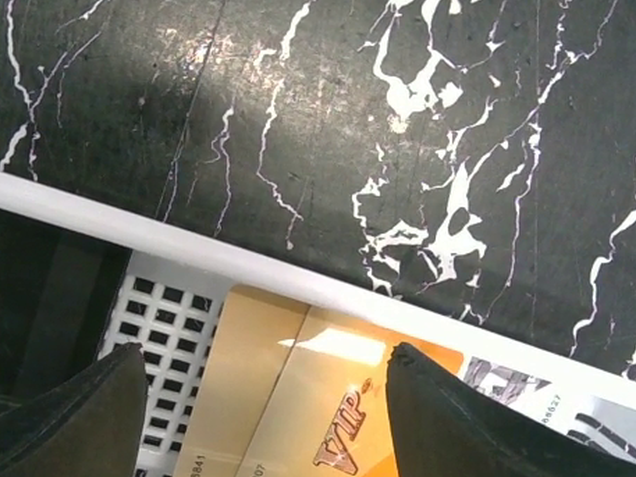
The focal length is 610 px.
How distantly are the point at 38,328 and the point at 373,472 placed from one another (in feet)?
0.38

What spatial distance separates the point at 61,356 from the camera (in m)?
0.17

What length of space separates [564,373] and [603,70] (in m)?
0.10

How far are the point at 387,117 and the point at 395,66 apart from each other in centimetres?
1.6

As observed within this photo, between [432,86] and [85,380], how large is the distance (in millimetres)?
140

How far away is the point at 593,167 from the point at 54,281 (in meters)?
0.18

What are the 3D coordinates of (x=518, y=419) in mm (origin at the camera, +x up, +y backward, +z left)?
(-29, -96, -32)

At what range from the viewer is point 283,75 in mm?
186

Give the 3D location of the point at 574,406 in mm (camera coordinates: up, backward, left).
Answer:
(-65, -237, -99)

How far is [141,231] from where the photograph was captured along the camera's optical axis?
0.474ft

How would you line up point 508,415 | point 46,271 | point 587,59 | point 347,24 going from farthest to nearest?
1. point 587,59
2. point 347,24
3. point 46,271
4. point 508,415

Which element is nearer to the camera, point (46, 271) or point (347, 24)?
point (46, 271)

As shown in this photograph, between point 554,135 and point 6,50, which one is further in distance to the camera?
point 554,135

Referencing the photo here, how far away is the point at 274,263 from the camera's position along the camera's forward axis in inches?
6.14

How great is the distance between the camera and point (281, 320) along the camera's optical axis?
0.18 m

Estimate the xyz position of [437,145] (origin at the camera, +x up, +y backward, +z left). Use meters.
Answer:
(0.030, -0.202, -0.038)

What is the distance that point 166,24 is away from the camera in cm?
17.5

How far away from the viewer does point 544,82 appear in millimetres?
206

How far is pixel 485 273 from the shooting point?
21.6 centimetres

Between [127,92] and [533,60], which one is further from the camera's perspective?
[533,60]

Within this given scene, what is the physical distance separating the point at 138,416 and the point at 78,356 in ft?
0.15

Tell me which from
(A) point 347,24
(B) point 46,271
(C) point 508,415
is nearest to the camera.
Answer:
(C) point 508,415

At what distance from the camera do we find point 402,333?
18.1cm
